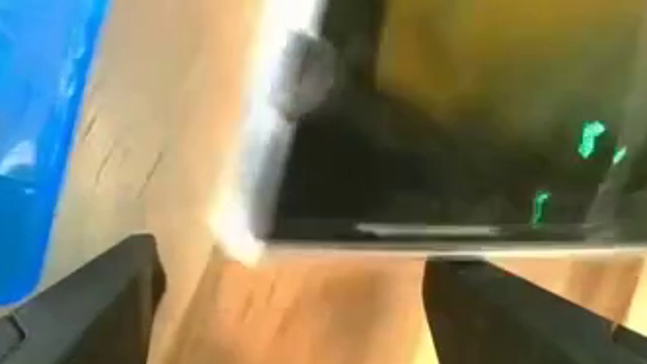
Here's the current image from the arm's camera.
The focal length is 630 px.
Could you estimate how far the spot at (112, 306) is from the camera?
Somewhere near 3.0 inches.
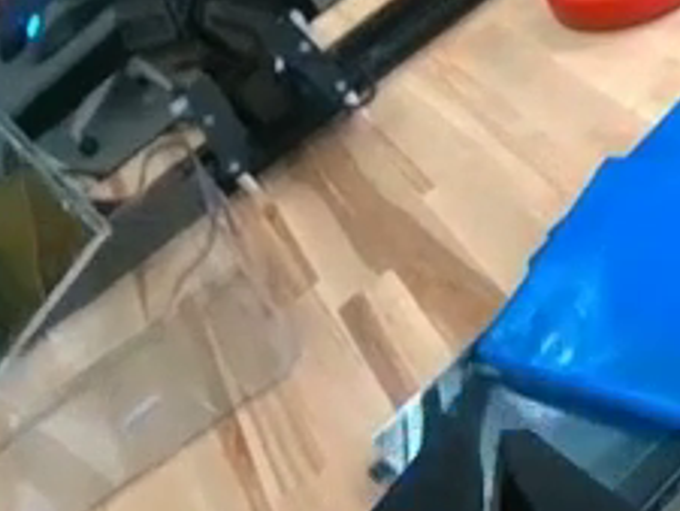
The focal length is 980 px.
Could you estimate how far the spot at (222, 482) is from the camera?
Somewhere near 22.7 inches.
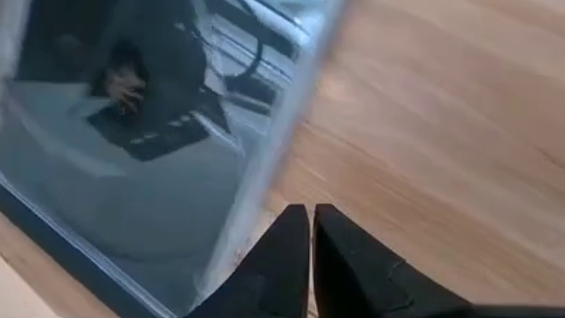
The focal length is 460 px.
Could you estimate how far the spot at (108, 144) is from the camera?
Somewhere near 6.6 inches.
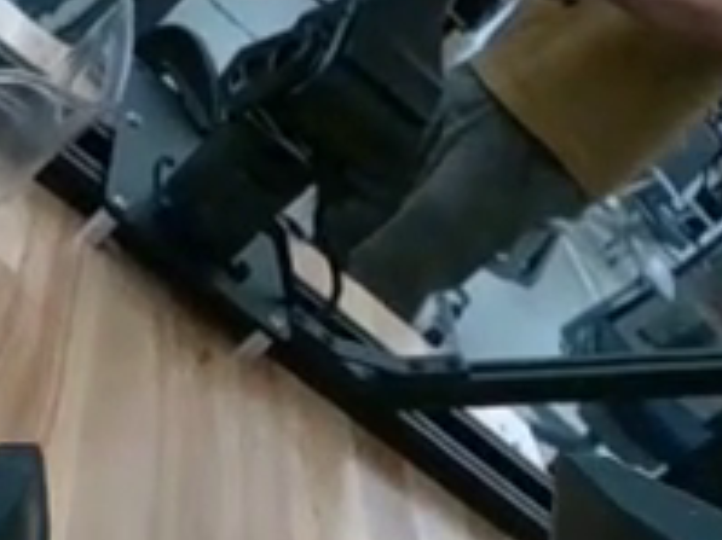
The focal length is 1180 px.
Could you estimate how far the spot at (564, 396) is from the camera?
Somewhere near 27.7 inches.
